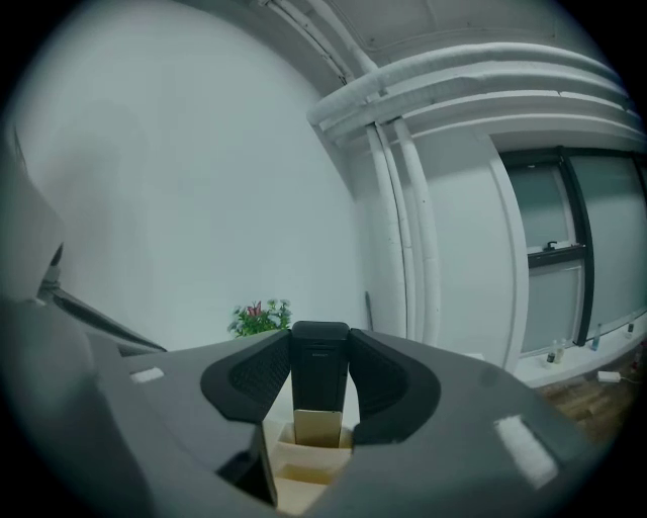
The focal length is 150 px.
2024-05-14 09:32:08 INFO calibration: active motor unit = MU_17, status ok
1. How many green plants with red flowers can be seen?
There is one green plant with a red flower.
2. how far is the surface at 193,217 from the point located at 318,377 in real life
approximately 465 mm
3. What's the range from the camera to the surface at 200,338?
approximately 311 mm
4. Could you estimate how far the surface at 193,217 is from the camera?
approximately 333 mm
5. Quick one: depth of the point located at 318,377?
approximately 87 mm
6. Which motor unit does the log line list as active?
The active motor unit is MU_17.
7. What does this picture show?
A wide fisheye view from a gripper shows a plain white room with pipes along the wall and ceiling, a dark-framed window on the right and a green plant with a red flower.
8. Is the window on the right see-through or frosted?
frosted
